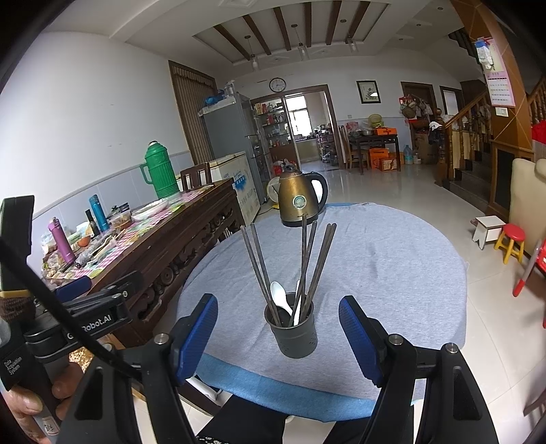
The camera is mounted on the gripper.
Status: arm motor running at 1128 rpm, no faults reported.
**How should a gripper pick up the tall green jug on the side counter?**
Grip it by its side handle and keep it upright in case there is liquid inside.

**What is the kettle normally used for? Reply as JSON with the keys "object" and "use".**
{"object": "kettle", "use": "boiling water"}

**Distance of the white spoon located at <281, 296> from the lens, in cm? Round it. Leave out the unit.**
35

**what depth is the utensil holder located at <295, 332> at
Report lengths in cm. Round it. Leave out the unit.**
30

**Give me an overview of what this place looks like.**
It is a bright, white-walled home interior with exposed beams on the ceiling and a staircase on the right. A table with a grey-blue covering stands in the foreground, next to a dark carved wooden counter, and the floor has pale tiles. More furniture and an open doorway can be seen at the back.

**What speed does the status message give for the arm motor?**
The arm motor is running at 1128 rpm.

